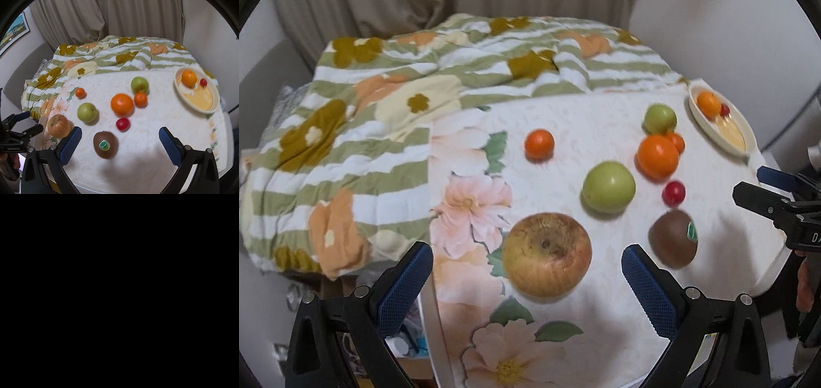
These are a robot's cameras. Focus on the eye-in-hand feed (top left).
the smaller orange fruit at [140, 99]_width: 3.6 centimeters
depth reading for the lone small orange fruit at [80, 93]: 28.0 centimeters
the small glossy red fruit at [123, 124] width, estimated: 3.4 centimeters
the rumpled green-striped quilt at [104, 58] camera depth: 73.9 centimeters
